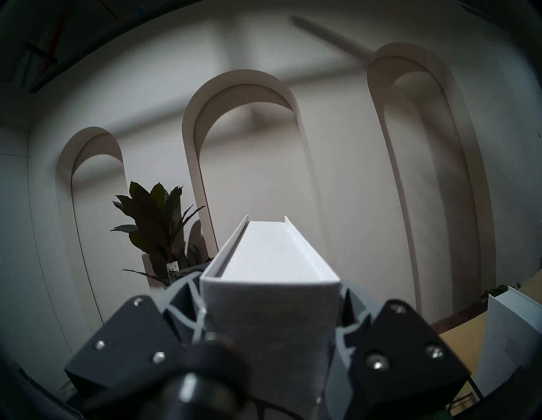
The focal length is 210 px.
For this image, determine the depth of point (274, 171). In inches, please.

It's about 58.8 in away.

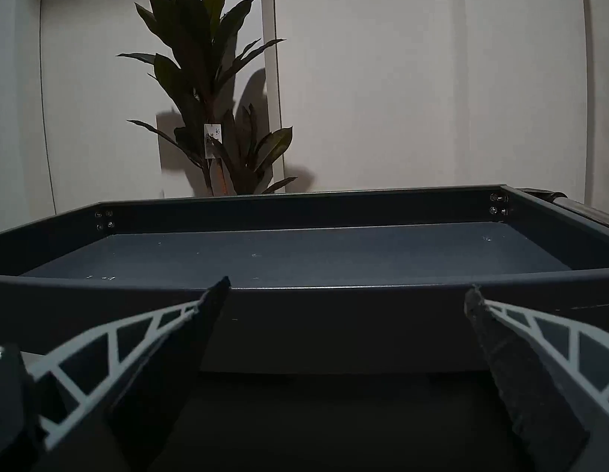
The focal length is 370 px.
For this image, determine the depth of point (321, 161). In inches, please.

It's about 64.7 in away.

